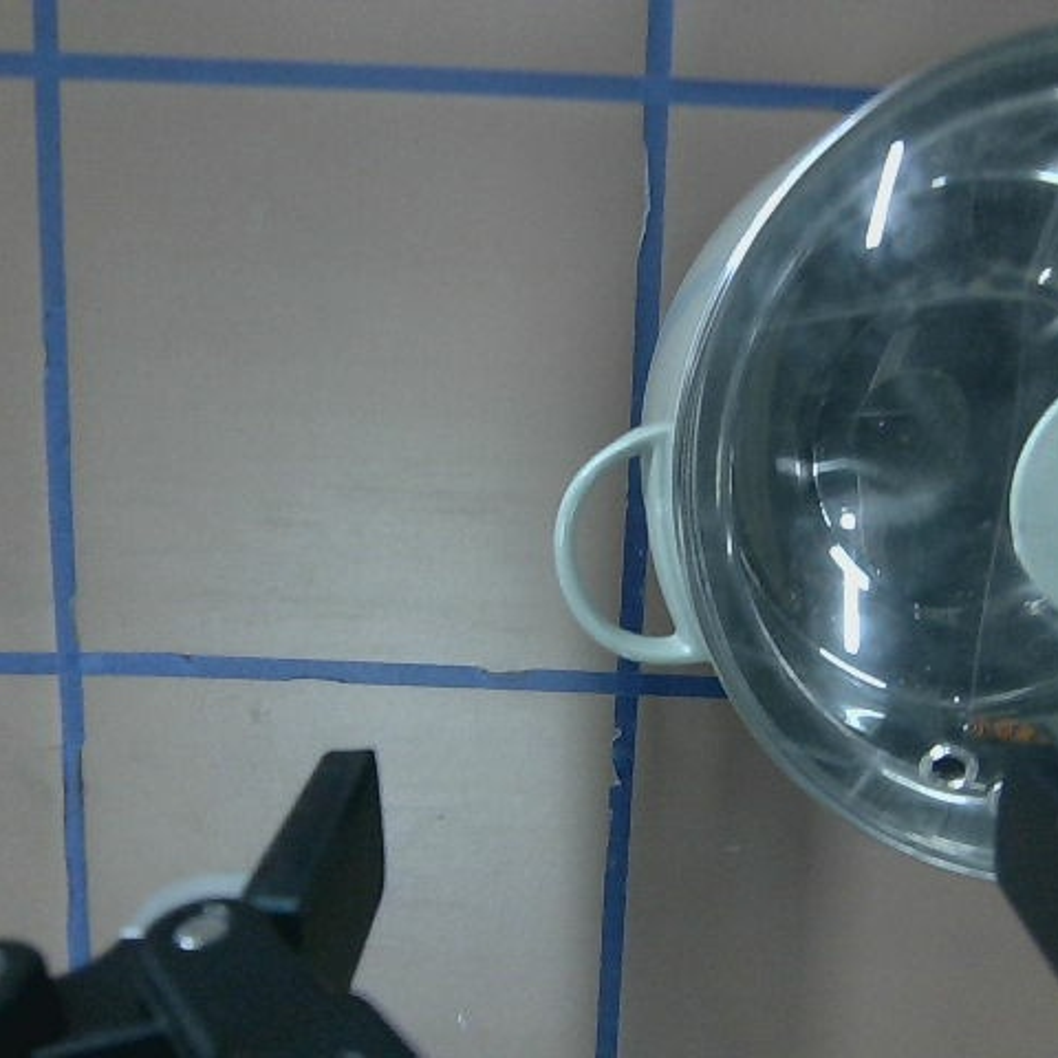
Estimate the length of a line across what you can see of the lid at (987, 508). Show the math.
Actual span ≈ 23.8 cm
Edges: (987, 49), (987, 871)
Apparent span = 871 - 49 = 822 px
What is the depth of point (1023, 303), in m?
0.363
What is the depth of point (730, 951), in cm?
46.7
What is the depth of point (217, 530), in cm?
43.2
